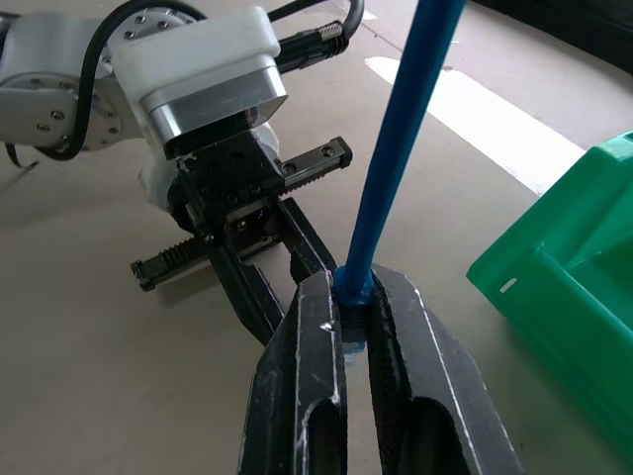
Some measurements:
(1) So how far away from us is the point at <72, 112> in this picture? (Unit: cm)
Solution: Around 19.2 cm
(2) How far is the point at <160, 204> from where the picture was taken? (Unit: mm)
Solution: Around 180 mm
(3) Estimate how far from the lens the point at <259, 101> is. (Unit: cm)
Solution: Around 13.9 cm
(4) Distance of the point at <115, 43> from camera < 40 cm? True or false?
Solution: True
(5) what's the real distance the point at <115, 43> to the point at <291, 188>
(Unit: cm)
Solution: Around 9.9 cm
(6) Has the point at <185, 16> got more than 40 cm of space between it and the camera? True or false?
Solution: False
